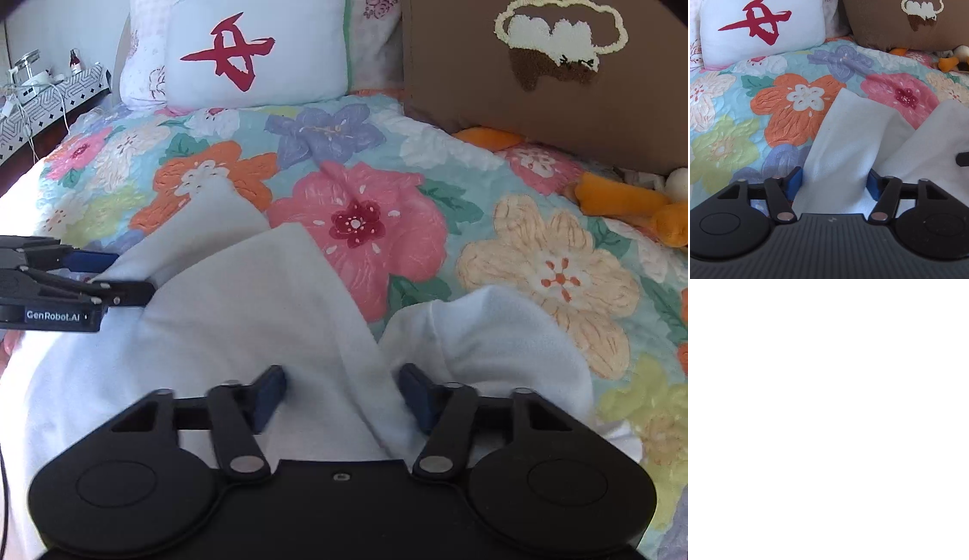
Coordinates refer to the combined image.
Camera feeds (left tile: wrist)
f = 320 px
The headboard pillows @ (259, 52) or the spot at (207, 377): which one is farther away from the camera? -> The headboard pillows @ (259, 52)
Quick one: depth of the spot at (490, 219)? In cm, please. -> About 25 cm
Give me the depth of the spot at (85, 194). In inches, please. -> About 13 in
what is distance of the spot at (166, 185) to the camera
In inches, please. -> About 12 in
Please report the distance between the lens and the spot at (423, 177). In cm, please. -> About 26 cm
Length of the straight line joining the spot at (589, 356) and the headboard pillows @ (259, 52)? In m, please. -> About 0.49 m
